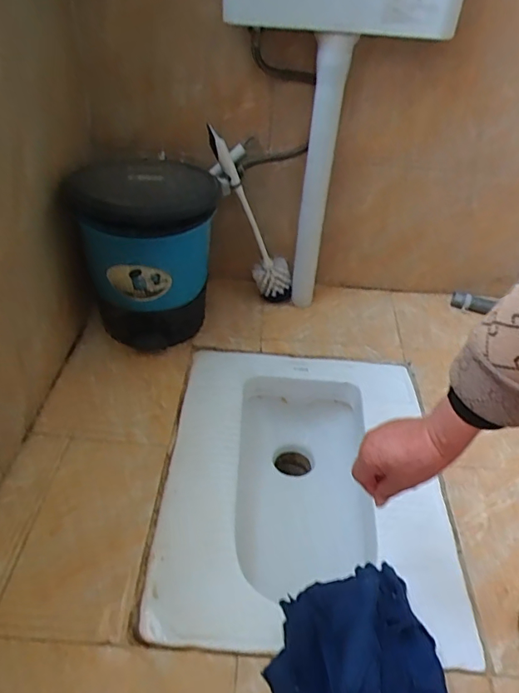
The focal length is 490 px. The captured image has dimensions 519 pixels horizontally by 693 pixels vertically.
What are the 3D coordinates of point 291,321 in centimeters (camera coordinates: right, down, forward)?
(7.1, -5.5, 109.5)

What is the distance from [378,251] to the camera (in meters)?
1.076

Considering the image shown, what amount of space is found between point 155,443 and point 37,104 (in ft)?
1.863

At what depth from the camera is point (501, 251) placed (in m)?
1.045

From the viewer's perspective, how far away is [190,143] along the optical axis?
932 millimetres

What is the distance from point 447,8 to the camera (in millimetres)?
744

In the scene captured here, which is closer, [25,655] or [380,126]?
[25,655]

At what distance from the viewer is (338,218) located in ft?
3.330

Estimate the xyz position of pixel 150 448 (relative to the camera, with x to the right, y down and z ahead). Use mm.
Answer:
(-183, 170, 824)

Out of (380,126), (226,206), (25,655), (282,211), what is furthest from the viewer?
(282,211)

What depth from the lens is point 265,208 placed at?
1.053 m

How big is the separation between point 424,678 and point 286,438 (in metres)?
0.556

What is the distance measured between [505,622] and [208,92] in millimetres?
893

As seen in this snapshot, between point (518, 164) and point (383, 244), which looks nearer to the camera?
point (518, 164)

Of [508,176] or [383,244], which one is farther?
[383,244]

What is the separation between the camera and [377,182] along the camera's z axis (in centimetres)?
94.9

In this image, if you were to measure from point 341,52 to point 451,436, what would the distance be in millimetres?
643

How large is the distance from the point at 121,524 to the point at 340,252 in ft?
2.297

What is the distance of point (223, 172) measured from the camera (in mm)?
1049

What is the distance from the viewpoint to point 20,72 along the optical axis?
26.45 inches

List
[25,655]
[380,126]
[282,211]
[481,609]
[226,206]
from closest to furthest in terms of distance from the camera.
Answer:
[25,655] < [481,609] < [380,126] < [226,206] < [282,211]

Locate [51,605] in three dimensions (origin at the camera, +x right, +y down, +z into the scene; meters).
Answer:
(-0.262, 0.325, 0.619)

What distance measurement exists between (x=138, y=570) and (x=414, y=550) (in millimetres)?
388
